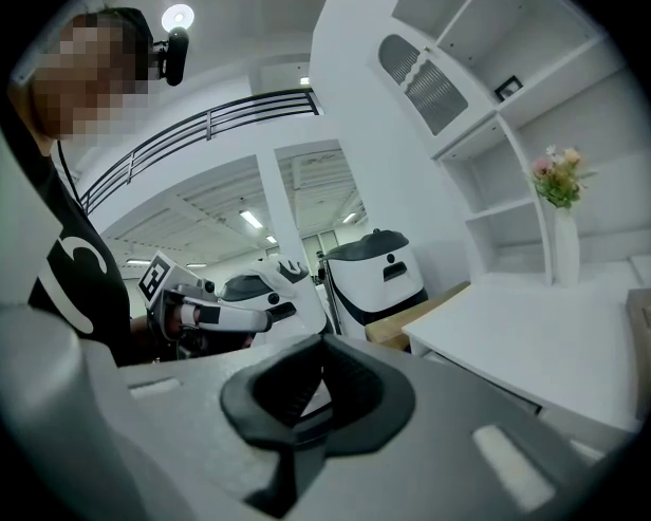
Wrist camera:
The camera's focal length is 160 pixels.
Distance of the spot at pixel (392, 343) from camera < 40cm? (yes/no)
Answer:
no
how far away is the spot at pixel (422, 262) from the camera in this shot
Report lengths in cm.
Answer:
The spot at pixel (422, 262) sits about 110.4cm away.
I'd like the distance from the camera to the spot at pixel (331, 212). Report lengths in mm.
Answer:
It's 4263mm away.
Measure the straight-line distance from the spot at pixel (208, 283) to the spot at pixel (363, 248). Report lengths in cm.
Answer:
Roughly 77.8cm in a straight line.
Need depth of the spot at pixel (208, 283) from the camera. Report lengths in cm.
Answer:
That's 21.2cm.
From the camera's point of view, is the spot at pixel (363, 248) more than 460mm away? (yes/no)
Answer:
yes
